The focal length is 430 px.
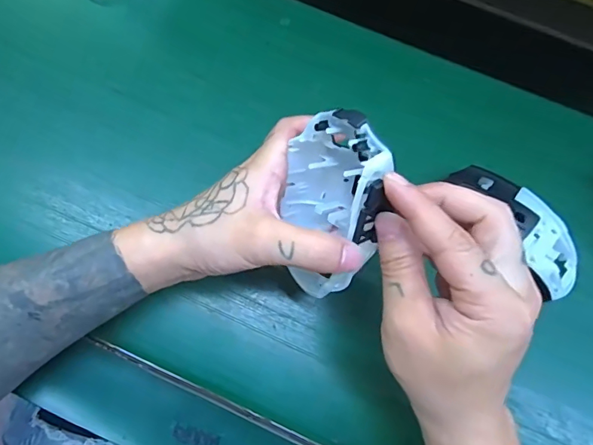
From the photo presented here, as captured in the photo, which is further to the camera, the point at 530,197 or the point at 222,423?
the point at 530,197

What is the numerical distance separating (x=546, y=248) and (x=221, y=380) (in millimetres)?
248

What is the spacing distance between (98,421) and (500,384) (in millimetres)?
244

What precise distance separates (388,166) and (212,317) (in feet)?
0.546

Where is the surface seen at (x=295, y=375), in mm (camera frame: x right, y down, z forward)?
(-4, 110, 314)

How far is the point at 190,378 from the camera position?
11.89 inches

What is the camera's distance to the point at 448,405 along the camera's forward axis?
226 mm

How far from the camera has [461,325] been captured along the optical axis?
0.722 feet

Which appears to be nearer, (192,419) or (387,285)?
(387,285)

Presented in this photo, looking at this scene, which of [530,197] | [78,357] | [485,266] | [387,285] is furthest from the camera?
[530,197]

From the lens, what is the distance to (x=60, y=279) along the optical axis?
228 millimetres

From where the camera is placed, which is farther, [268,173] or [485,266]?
[268,173]

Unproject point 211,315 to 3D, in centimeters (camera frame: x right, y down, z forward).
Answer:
(-6.4, 6.8, 31.0)

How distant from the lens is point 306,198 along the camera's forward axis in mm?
290

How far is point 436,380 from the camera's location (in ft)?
0.738

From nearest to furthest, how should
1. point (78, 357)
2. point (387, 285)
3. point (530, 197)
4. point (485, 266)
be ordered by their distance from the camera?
point (485, 266) < point (387, 285) < point (78, 357) < point (530, 197)

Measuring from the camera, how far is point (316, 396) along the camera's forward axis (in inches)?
12.30

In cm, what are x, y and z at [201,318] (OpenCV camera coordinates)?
(-7.2, 7.0, 30.8)

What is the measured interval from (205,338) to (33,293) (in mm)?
123

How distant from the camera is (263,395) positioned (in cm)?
30.9

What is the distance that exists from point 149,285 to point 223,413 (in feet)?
0.366

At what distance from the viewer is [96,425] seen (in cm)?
27.7

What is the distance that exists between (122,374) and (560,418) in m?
0.311
